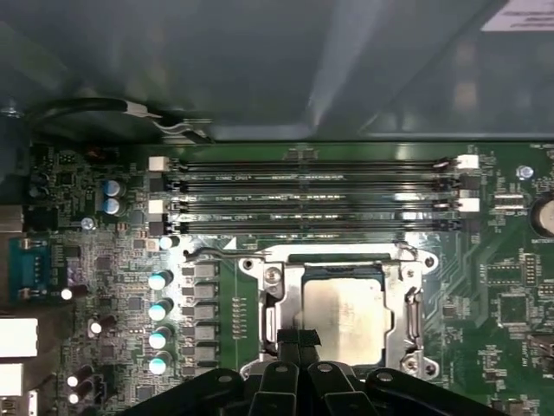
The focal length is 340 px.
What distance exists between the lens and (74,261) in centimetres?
17.7

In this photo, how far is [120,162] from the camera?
0.179 metres

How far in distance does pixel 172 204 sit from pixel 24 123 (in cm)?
6.6

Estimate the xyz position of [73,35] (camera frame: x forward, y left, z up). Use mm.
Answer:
(86, 52, 45)

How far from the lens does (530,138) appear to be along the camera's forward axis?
0.586ft

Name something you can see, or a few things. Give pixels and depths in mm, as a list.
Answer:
- cpu (348, 310): 171 mm
- socket (275, 299): 175 mm

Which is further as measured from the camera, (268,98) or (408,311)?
(408,311)

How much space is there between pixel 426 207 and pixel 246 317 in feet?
0.361

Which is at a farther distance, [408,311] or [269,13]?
[408,311]

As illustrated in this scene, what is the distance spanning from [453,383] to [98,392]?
0.597 feet

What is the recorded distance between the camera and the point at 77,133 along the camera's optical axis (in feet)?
0.500

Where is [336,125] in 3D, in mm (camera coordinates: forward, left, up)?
(158, -27, 40)

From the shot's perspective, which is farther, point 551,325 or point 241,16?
point 551,325

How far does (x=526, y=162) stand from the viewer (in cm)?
18.2

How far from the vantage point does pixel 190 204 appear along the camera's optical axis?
17.6 centimetres

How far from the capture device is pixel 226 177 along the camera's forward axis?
0.178 m

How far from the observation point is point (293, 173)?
179mm

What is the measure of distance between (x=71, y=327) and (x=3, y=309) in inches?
1.24
